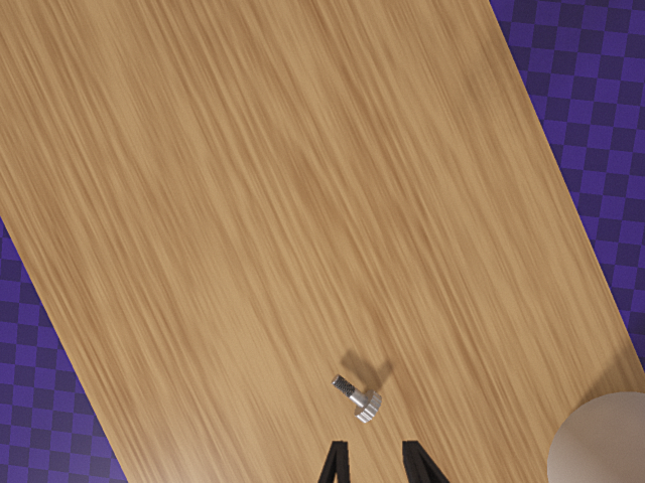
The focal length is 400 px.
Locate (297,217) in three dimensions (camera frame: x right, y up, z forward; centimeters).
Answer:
(-1.2, 1.1, 19.1)

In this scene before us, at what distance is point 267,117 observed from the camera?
188mm

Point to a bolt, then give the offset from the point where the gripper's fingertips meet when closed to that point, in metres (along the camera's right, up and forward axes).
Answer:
(362, 399), offset (0.004, -0.017, 0.077)

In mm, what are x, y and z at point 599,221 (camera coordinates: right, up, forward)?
(127, 9, 186)

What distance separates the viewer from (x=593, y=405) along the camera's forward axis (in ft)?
0.615

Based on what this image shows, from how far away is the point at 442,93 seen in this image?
0.185m

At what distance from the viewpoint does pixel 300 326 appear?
194 mm

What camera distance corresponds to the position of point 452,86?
0.185 m

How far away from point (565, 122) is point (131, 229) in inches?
8.20

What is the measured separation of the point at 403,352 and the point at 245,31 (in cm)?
16.7

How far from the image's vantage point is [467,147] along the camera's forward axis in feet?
0.610

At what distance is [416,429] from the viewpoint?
195mm

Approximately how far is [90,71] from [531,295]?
0.232m

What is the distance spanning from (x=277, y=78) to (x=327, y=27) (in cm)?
3.2

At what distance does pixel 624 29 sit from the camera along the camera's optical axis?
18.1cm
